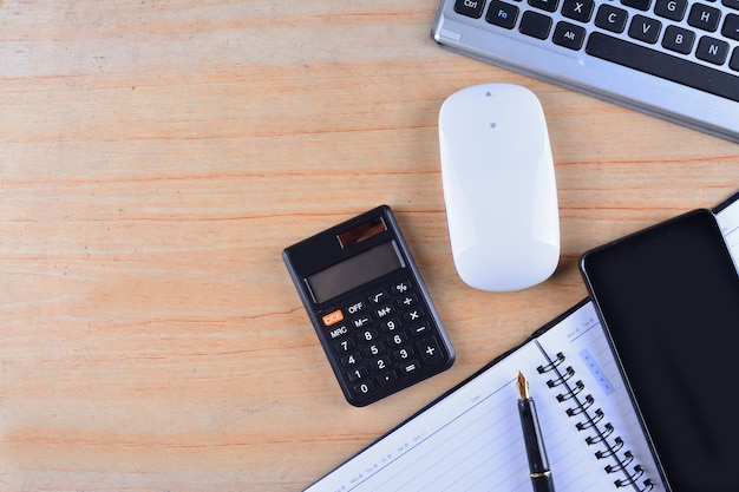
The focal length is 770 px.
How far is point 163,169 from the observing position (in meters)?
0.58

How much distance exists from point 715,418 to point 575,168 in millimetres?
201

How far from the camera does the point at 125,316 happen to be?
0.58 meters

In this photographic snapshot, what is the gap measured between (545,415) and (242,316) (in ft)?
0.78

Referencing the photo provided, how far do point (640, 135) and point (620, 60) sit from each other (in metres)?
0.06

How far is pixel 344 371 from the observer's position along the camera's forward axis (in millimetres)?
558

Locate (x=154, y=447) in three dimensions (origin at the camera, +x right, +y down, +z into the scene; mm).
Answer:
(-163, 153, 581)

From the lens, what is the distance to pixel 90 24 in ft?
1.92

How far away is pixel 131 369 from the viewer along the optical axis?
581 millimetres

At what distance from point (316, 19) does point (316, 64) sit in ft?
0.11

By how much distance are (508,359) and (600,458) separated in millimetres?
98

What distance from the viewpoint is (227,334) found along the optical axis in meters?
0.58

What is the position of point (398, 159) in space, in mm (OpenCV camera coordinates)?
(22, -65, 577)

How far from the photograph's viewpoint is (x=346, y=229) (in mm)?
567

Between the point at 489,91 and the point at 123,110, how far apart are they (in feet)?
0.91

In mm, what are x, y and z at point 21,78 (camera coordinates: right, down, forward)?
(-266, -128, 588)

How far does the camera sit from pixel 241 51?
58cm

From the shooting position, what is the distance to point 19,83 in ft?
1.93
